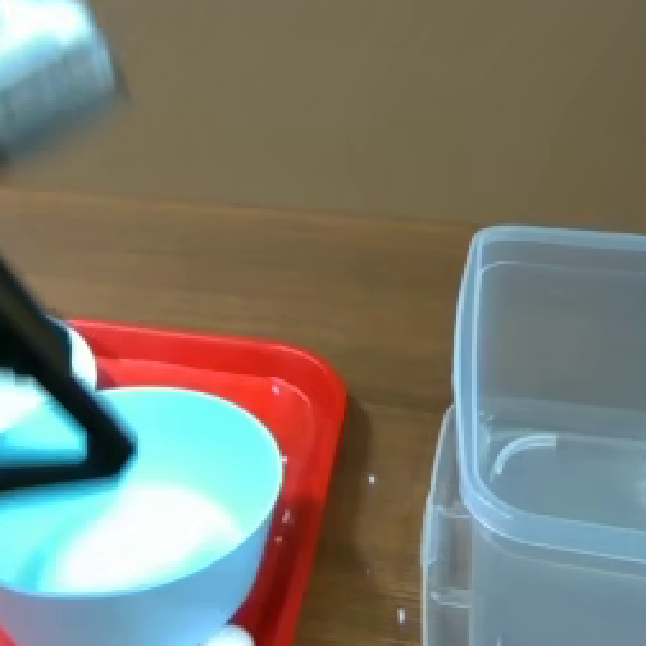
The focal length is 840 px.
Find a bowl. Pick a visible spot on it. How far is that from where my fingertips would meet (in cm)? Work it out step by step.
Where the fingertips would meet: at (293, 546), depth ~ 9.5 cm
Bowl: at (111, 565), depth ~ 31.7 cm
Ahead = object depth - fingertip depth = 31.7 - 9.5 = 22.2 cm
Right of the fingertips ~ -7.0 cm
Down from the fingertips ~ 8.9 cm
Distance = sqrt(ahead**2 + right**2 + down**2) = sqrt(22.2**2 + (-7.0)**2 + 8.9**2) = 24.9 cm
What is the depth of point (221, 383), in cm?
43.7
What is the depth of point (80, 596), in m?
0.253
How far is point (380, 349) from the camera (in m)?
0.471
